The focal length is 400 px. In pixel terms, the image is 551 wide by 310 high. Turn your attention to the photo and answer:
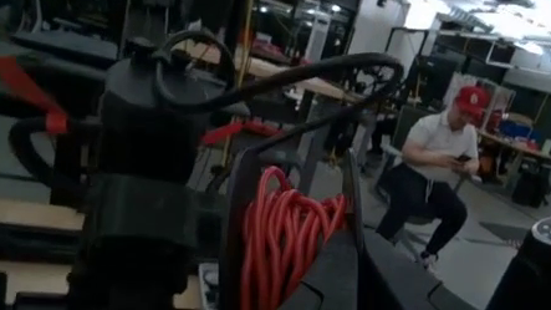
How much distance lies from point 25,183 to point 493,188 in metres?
5.153

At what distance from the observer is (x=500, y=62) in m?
5.169

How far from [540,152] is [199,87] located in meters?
5.603

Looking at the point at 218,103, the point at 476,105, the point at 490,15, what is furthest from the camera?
the point at 490,15

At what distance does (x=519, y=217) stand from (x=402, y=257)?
17.769ft

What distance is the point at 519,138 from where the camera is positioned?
497.5 cm

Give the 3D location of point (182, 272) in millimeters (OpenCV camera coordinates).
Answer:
(-52, 66, 230)

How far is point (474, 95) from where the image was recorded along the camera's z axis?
239.6 centimetres

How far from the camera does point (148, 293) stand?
0.222 m

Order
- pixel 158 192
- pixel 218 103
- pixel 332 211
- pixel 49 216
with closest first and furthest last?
1. pixel 332 211
2. pixel 158 192
3. pixel 218 103
4. pixel 49 216

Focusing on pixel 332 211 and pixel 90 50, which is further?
pixel 90 50

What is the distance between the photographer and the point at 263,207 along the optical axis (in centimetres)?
11.8

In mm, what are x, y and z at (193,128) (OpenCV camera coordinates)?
(-49, -15, 254)

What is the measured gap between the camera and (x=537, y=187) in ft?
15.647

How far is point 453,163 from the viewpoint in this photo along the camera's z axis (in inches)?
95.26

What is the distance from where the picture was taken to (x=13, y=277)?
57.2 cm

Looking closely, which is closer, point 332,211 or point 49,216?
point 332,211

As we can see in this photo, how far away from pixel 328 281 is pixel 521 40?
20.074 ft

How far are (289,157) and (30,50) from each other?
2.260 metres

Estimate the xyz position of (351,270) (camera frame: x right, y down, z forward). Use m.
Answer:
(0.015, 0.023, 0.077)

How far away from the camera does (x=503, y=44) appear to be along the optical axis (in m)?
5.135

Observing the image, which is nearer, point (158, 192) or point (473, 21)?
point (158, 192)

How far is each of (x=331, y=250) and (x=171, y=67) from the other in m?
0.210
